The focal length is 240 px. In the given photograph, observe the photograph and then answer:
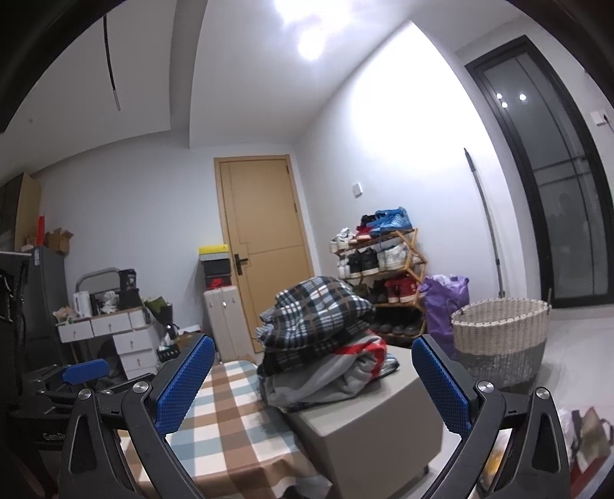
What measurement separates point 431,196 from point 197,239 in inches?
77.08

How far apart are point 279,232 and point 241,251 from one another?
452 mm

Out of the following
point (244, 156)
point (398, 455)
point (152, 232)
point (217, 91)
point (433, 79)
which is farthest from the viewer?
point (244, 156)

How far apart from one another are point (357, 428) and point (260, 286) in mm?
2021

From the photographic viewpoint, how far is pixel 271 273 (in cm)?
232.7

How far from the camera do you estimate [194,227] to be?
2.028 m

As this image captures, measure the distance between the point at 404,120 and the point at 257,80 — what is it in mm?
1212

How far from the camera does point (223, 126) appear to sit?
1957 millimetres

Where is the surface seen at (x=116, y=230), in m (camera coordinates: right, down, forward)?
(-1.865, -0.320, 1.641)

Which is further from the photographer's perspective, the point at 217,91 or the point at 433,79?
the point at 217,91

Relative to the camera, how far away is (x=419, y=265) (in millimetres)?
1298

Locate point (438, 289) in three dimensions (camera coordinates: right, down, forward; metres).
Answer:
(0.586, 0.121, 1.010)

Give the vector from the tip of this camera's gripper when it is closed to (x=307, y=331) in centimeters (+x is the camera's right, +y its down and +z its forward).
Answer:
(-1.2, 8.2, 27.3)

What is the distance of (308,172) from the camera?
2.418m

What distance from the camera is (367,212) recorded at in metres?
1.702

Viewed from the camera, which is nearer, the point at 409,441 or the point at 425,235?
the point at 409,441

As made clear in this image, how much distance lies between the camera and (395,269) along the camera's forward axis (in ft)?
4.081

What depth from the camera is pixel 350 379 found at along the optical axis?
0.408 m

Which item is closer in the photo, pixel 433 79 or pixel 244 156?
pixel 433 79

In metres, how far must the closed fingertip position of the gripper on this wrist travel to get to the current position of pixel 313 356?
0.325

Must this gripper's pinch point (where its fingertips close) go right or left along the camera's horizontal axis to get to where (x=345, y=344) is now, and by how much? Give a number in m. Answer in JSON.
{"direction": "right", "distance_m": 0.058}

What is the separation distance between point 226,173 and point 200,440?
94.30 inches

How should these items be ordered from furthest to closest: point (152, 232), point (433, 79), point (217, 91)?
point (152, 232), point (217, 91), point (433, 79)

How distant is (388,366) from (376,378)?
0.123ft

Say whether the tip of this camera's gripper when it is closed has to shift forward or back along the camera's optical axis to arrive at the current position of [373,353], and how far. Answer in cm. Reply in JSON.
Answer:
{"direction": "forward", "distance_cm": 27.7}

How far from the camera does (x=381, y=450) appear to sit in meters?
0.348

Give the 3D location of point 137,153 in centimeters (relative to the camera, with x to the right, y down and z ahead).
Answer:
(-184.6, -115.9, 176.7)
